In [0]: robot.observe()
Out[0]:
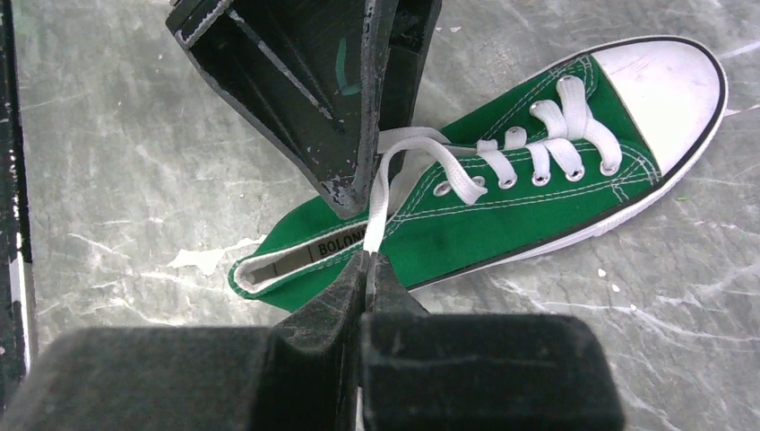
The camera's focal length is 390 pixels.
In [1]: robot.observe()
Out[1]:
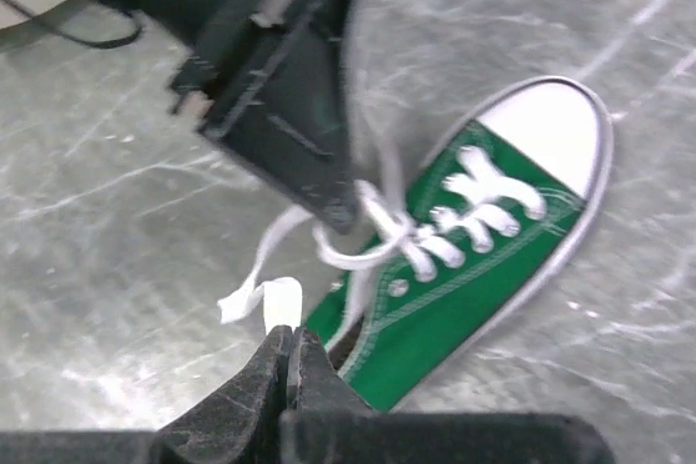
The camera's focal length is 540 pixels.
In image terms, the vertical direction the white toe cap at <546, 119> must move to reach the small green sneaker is down.
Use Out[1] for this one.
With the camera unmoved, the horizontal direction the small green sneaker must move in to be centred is left.
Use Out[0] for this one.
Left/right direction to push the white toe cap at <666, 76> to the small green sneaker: left.
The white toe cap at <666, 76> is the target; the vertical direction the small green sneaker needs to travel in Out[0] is up.
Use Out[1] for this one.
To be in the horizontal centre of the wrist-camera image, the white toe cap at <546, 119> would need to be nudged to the left.
